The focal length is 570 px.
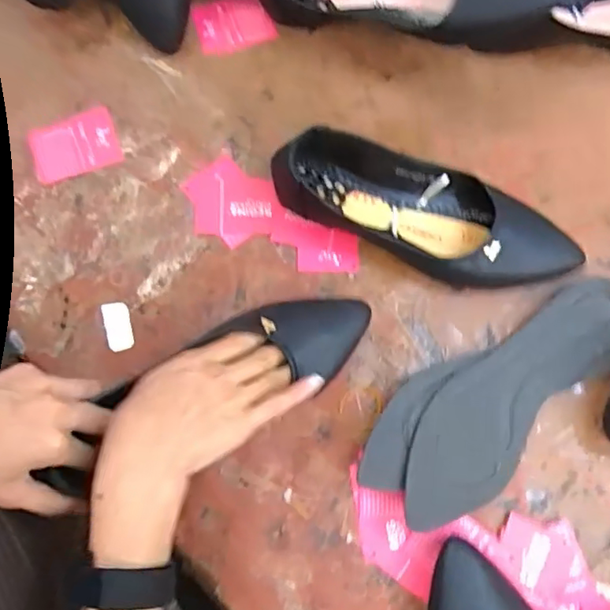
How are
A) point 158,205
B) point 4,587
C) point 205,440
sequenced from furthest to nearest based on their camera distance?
1. point 158,205
2. point 4,587
3. point 205,440

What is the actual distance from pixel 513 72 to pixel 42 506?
54.5cm

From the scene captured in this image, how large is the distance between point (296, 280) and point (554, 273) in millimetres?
217

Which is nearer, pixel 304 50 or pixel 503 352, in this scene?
pixel 503 352

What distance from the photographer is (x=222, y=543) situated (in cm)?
43.5

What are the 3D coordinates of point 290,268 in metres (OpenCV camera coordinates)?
(-0.013, -0.032, 0.495)

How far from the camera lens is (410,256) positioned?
19.55 inches

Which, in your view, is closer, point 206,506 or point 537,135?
point 206,506

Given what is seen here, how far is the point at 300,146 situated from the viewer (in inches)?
18.67

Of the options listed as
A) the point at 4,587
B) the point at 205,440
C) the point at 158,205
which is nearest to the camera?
the point at 205,440

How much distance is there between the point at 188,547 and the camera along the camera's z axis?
433 millimetres

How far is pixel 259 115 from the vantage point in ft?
1.750

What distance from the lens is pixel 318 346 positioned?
45.2cm

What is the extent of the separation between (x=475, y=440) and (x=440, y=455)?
1.19 inches

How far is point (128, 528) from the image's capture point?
1.112 ft

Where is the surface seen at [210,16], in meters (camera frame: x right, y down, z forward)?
(-0.094, -0.286, 0.565)

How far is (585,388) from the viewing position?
1.544ft

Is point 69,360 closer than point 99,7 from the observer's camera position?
Yes

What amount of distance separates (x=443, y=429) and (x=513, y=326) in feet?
0.345

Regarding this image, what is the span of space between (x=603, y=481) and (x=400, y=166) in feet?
0.991

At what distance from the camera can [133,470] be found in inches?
13.86

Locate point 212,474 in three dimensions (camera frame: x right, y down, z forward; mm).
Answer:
(-72, 132, 444)

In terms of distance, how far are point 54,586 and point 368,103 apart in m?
0.505
